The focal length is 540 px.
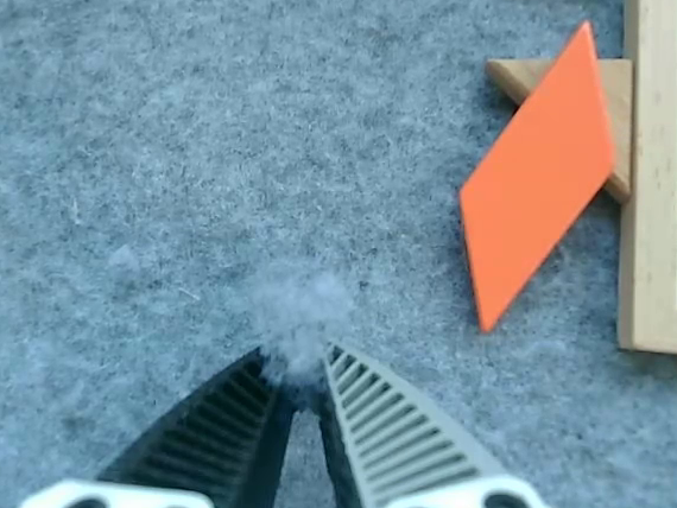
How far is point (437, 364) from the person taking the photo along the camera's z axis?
4.97 inches

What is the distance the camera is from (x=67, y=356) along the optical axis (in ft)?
0.434

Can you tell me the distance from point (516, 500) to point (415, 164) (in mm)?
83

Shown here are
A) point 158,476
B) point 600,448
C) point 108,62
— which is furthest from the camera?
point 108,62

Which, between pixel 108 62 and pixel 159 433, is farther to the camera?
pixel 108 62

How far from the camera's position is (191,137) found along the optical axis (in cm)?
13.8

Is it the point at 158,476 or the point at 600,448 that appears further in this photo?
the point at 600,448

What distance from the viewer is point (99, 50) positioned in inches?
5.65

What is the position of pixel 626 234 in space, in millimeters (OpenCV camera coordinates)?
(66, -4, 125)

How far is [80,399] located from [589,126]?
0.433ft

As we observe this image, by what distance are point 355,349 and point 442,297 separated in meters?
0.027

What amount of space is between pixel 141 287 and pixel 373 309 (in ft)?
0.190

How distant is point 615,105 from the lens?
0.408ft

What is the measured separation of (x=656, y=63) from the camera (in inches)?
4.98

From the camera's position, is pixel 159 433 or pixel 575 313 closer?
pixel 159 433

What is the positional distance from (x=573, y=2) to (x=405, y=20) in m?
0.042

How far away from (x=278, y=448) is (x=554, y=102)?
0.301 feet

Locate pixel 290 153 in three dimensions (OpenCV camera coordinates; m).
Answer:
(-0.012, -0.025, 0.136)

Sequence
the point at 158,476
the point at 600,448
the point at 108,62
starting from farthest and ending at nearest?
1. the point at 108,62
2. the point at 600,448
3. the point at 158,476

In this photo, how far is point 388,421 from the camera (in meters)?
0.091

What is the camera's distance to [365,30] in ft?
0.457

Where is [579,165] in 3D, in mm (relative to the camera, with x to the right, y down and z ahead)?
(51, -19, 114)

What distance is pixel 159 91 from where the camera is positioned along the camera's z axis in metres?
0.141
